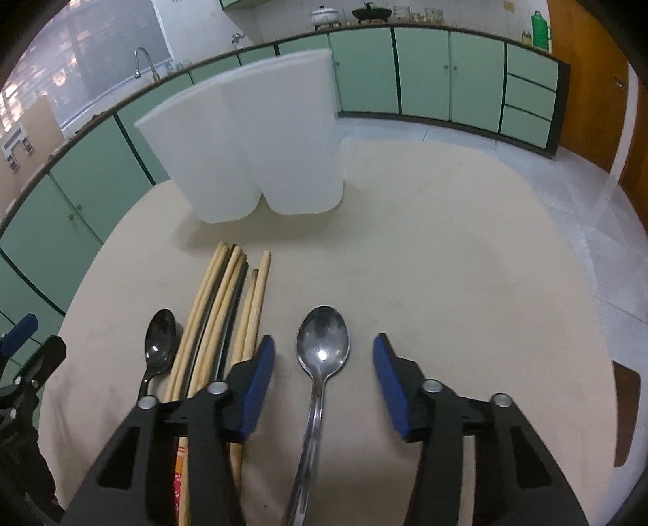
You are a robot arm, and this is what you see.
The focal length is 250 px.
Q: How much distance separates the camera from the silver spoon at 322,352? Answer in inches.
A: I'd say 4.9 in.
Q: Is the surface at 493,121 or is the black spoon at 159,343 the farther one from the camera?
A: The surface at 493,121, it's more distant.
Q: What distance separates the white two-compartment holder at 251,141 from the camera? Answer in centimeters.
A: The white two-compartment holder at 251,141 sits about 14.7 cm away.
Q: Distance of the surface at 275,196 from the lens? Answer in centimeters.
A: About 19.2 cm from the camera.
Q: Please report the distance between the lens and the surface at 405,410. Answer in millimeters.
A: I'd estimate 71 mm.
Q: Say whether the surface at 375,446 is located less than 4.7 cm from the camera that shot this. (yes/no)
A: no
